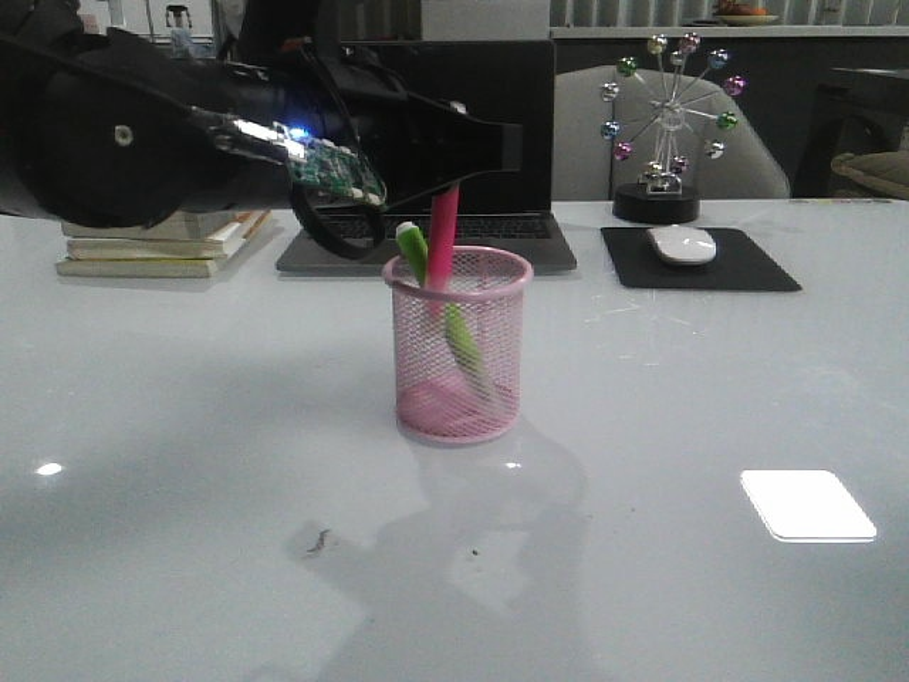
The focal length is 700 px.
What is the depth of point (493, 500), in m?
0.38
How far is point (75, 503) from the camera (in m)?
0.38
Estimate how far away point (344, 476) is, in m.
0.40
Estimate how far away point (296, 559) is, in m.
0.34
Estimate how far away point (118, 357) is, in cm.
54.4
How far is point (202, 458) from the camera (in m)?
0.41
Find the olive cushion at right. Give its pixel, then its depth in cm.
(886, 171), 155.7 cm
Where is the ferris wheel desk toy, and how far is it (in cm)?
(659, 195), 87.8 cm
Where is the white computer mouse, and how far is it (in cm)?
(682, 245), 70.5 cm
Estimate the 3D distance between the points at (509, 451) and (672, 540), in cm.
11.1
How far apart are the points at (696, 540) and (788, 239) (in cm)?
58.5
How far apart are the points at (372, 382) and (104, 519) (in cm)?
19.7
